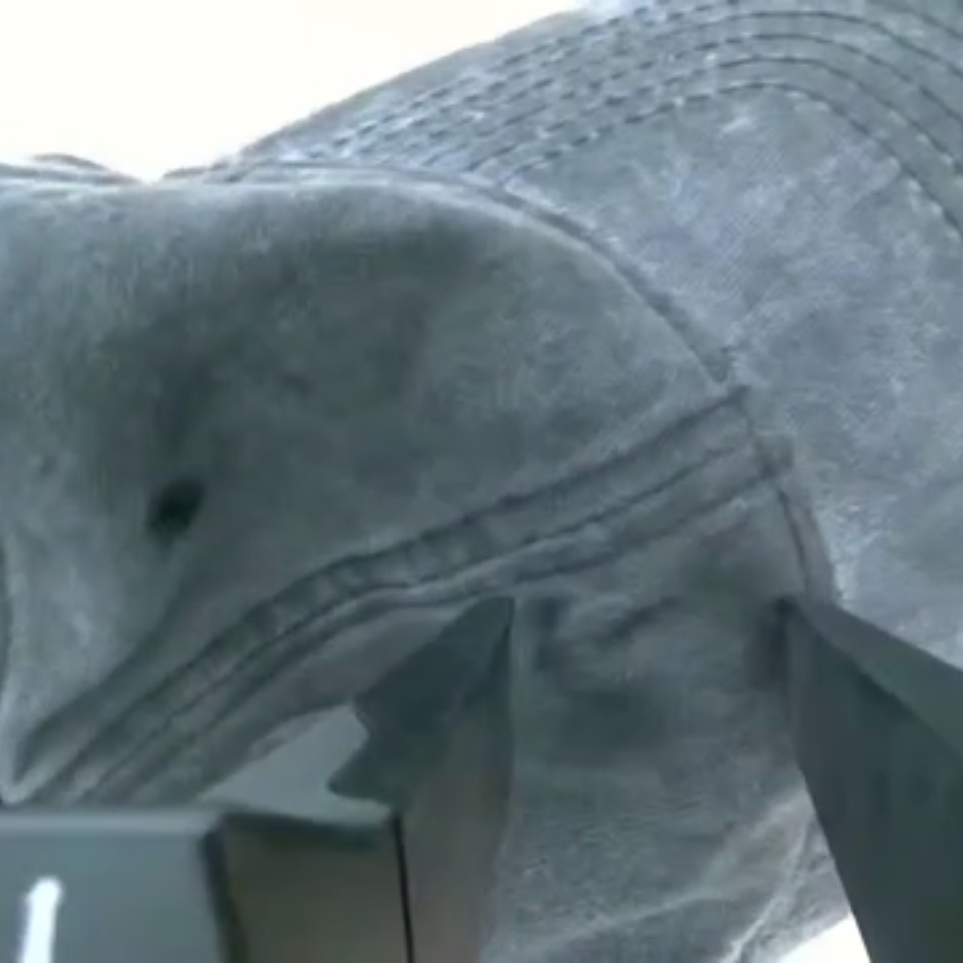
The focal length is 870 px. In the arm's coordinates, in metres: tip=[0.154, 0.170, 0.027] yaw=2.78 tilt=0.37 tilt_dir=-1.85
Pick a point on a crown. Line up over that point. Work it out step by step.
Crown: at (648, 629)
Spot straight below the gripper: (657, 640)
Gap right in the picture ≈ -0.001 m
Gap up in the picture ≈ 0.002 m
Picture right, in the arm's axes = (cos(yaw), sin(yaw)) = (cos(2.78), sin(2.78)) = (-0.935, 0.354)
Picture up, in the arm's axes = (-sin(yaw), cos(yaw)) = (-0.354, -0.935)
Move = gap right * picture right + gap up * picture up = -0.001 * (-0.935, 0.354) + 0.002 * (-0.354, -0.935) = (0.000, -0.002) m
Goal = tip + move = (0.154, 0.170) + (0.000, -0.002) = (0.154, 0.168) m
Distance to move = sqrt(0.000^2 + (-0.002)^2) = 0.002 m
Lined up to begin with (within 0.02 m)? 0.002 < 0.02, so yes
